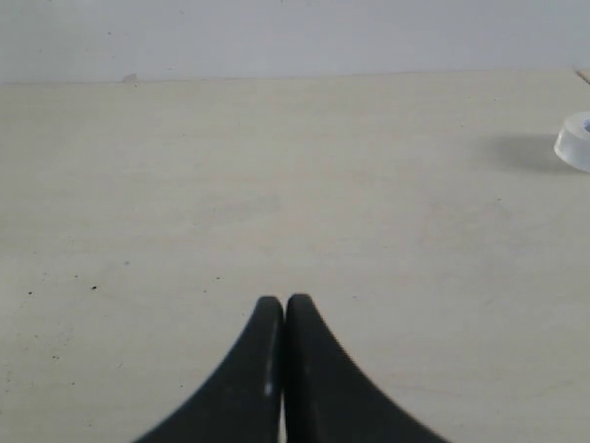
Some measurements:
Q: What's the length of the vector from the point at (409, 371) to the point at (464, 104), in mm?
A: 393mm
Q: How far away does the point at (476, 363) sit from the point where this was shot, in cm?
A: 31cm
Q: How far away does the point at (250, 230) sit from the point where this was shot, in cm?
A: 41cm
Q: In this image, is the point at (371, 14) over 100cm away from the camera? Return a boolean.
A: False
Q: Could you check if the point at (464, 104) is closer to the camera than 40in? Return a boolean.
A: True
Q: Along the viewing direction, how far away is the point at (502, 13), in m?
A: 0.61m
